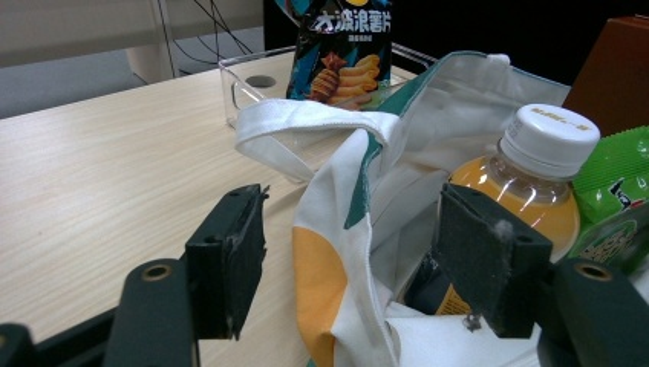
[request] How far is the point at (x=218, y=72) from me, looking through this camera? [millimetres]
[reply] 548 mm.
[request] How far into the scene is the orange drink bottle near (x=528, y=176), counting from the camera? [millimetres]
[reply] 134 mm.
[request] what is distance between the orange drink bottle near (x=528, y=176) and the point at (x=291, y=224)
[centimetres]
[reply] 20.7 cm.
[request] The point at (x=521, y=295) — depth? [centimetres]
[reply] 6.8 cm.
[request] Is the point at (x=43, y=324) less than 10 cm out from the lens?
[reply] No.
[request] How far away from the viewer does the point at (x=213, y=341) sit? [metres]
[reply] 0.218 m.
